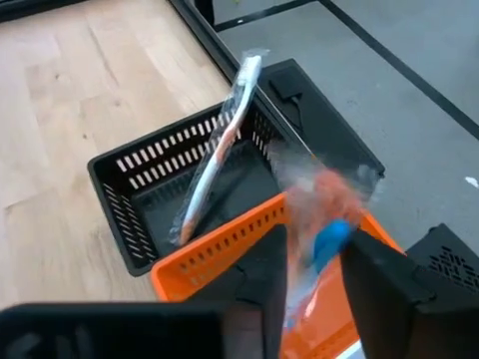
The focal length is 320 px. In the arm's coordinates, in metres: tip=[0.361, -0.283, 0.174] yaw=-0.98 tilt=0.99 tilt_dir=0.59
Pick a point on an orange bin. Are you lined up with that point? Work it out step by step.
Orange bin: at (322, 334)
Where the gripper would land if it went straight down: (293, 335)
Offset right in the image ≈ 0.022 m
Offset up in the image ≈ 0.001 m
Image right, in the arm's axes = (cos(yaw), sin(yaw)) = (cos(-0.98), sin(-0.98)) = (0.557, -0.830)
Image up, in the arm's axes = (-sin(yaw), cos(yaw)) = (0.830, 0.557)
Move = offset right * image right + offset up * image up = 0.022 * (0.557, -0.830) + 0.001 * (0.830, 0.557) = (0.013, -0.018) m
Target = tip + move = (0.361, -0.283) + (0.013, -0.018) = (0.374, -0.301) m
Distance to move = sqrt(0.013^2 + (-0.018)^2) = 0.022 m
Lined up (within 0.02 m)? 0.022 >= 0.02, so no
